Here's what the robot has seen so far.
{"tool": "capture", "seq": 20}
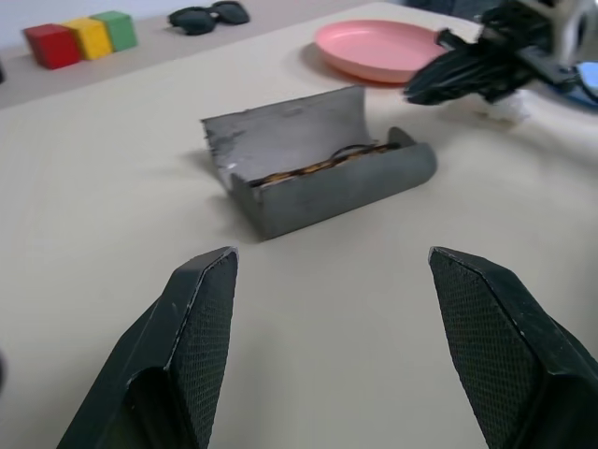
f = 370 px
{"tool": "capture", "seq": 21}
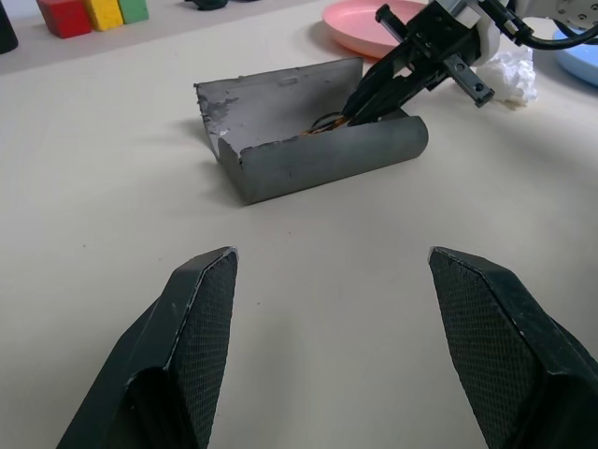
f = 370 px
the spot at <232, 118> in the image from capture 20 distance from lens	29.7 cm
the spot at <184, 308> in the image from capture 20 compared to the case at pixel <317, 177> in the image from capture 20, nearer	The spot at <184, 308> in the image from capture 20
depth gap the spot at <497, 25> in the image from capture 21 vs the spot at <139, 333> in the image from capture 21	19.5 cm
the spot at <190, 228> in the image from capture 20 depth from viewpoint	25.8 cm
